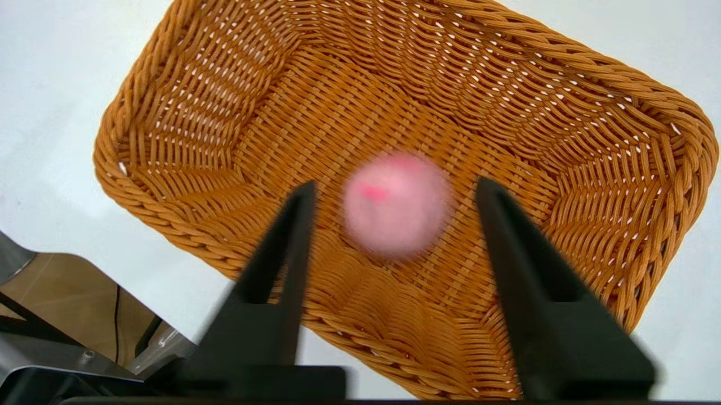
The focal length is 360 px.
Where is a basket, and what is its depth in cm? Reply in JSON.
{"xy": [279, 88], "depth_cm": 28.3}
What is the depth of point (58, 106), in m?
0.30
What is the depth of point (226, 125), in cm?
26.1
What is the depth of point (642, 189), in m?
0.18
